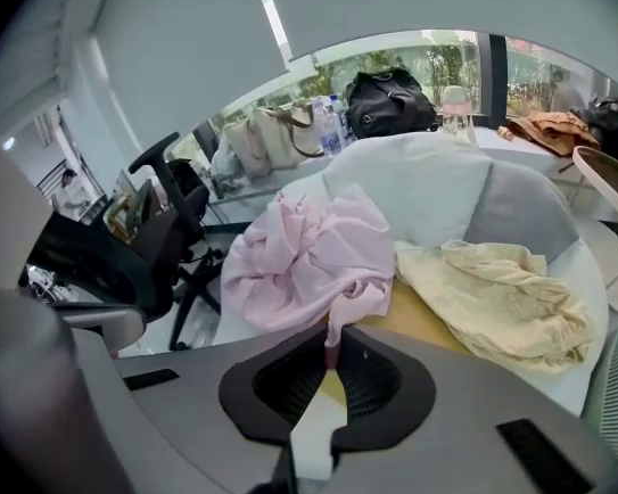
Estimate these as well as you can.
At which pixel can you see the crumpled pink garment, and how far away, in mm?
<312, 256>, 349 mm

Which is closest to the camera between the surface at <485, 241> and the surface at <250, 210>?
The surface at <485, 241>

